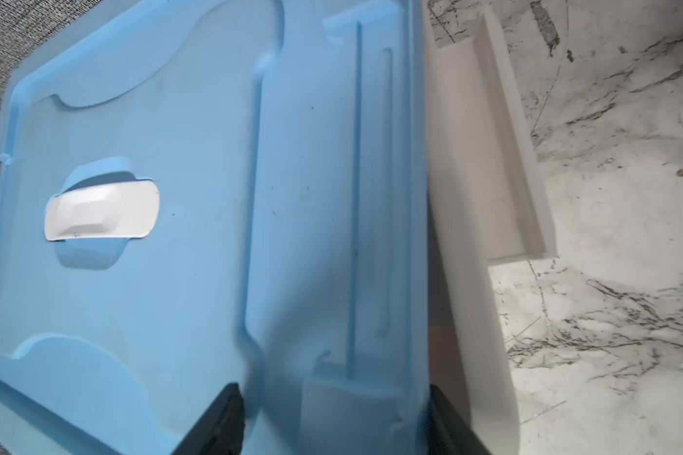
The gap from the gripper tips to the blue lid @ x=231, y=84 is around 12 centimetres.
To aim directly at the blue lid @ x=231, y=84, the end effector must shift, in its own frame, up.
